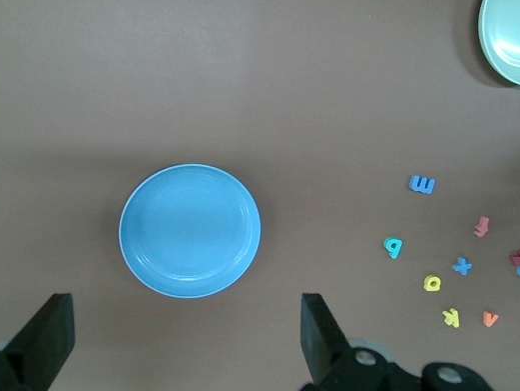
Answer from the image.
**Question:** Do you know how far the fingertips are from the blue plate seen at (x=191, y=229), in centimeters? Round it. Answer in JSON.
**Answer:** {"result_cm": 40}

